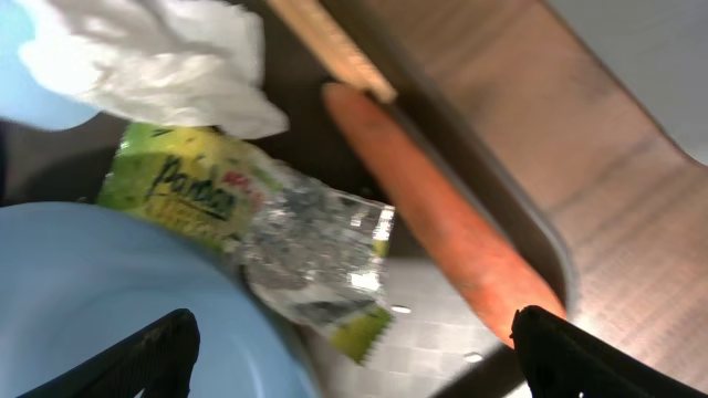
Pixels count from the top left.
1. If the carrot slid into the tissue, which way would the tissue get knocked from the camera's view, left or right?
left
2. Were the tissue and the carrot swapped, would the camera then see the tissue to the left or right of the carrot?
right
